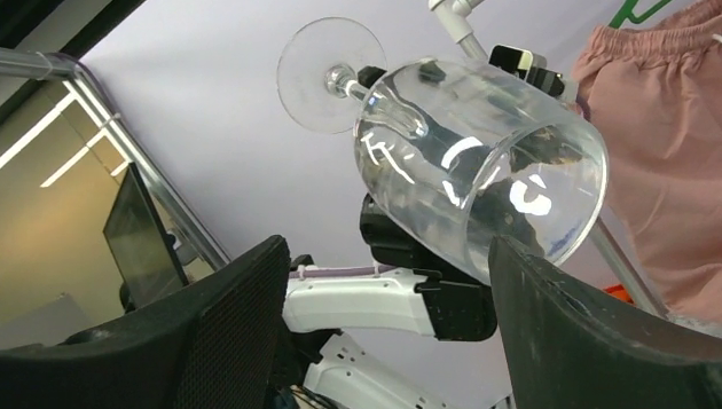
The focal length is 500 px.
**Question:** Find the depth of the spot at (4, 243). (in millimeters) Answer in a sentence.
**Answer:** From the viewpoint of this photo, the spot at (4, 243) is 2826 mm away.

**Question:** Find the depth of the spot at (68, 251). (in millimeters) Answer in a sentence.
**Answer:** From the viewpoint of this photo, the spot at (68, 251) is 2769 mm away.

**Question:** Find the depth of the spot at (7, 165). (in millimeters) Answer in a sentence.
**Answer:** From the viewpoint of this photo, the spot at (7, 165) is 2765 mm away.

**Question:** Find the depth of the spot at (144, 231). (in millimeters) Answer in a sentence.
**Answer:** From the viewpoint of this photo, the spot at (144, 231) is 781 mm away.

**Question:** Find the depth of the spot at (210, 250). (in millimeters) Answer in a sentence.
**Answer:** From the viewpoint of this photo, the spot at (210, 250) is 880 mm away.

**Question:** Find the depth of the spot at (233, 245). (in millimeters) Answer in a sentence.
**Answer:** From the viewpoint of this photo, the spot at (233, 245) is 893 mm away.

